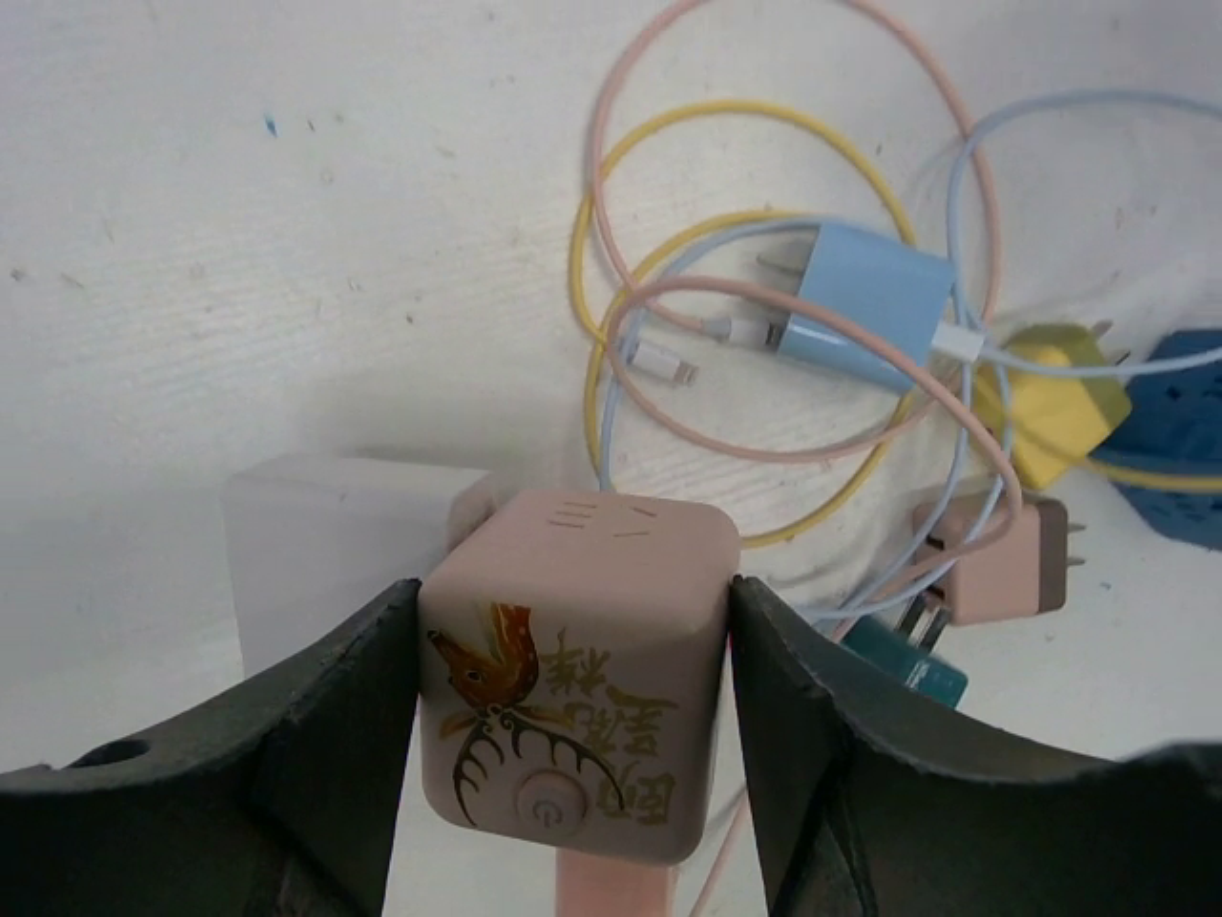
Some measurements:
The blue cube socket seen at (863, 276), when compared with the beige-pink cube socket seen at (575, 619) in the photo, sits on the right.
The white adapter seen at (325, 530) sits, compared with the blue cube socket seen at (863, 276), to the left in the photo.
toward the blue cube socket seen at (863, 276), the camera-relative depth direction for the beige-pink cube socket seen at (575, 619): farther
In image terms, the vertical direction the beige-pink cube socket seen at (575, 619) must move to reach the blue cube socket seen at (863, 276) is up.
